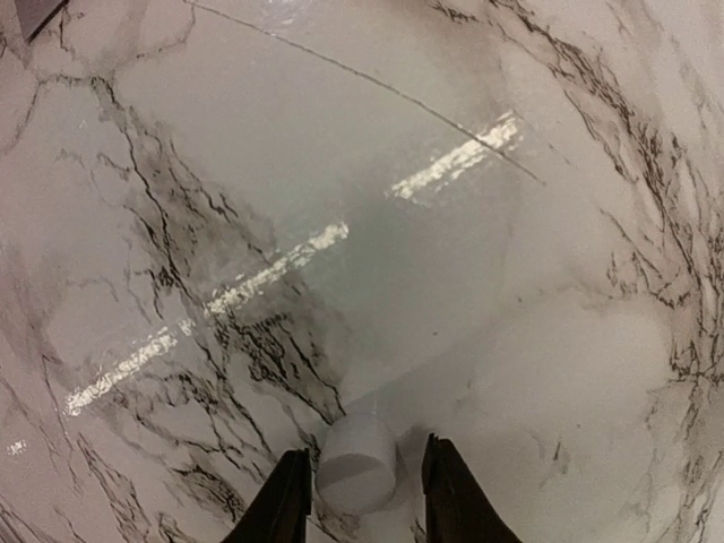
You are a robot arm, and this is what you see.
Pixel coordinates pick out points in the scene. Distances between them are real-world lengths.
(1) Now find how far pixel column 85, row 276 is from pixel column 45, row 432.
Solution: 0.074 m
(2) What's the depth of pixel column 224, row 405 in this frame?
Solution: 0.104 m
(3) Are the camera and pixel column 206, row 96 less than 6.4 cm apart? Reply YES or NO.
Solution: NO
